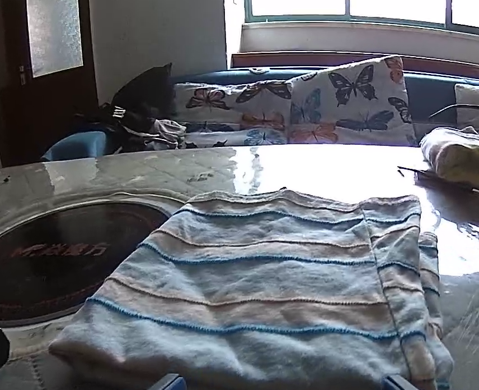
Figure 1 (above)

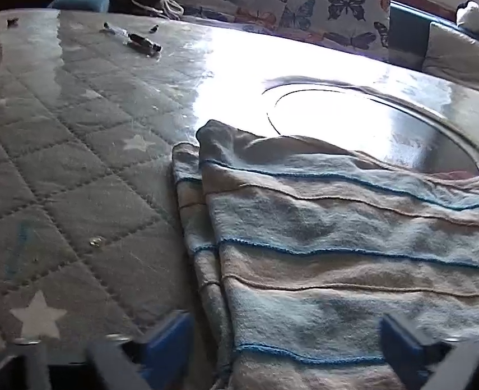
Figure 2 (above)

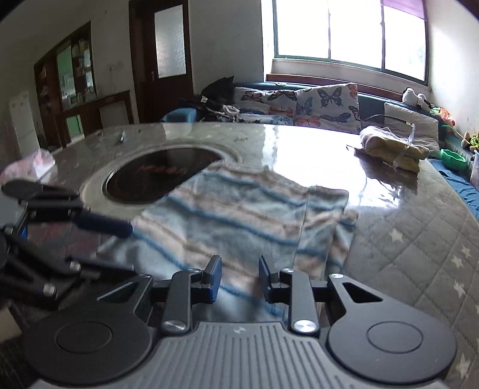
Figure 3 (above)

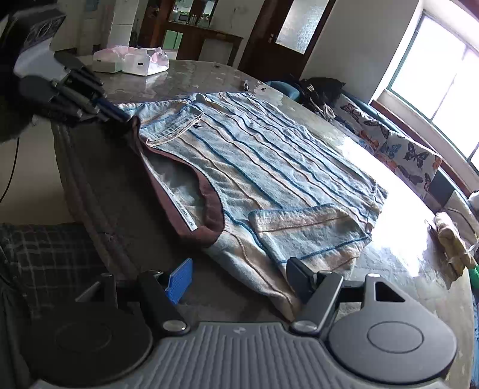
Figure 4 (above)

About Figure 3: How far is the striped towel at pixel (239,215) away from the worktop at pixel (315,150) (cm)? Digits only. 30.8
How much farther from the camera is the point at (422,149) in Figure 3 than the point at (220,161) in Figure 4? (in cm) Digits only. 7.6
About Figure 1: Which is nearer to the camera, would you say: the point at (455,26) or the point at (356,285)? point at (356,285)
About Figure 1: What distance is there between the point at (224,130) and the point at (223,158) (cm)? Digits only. 135.2
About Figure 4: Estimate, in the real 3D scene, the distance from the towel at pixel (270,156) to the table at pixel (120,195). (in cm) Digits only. 22.9
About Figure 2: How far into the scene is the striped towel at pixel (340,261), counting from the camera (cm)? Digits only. 20.7
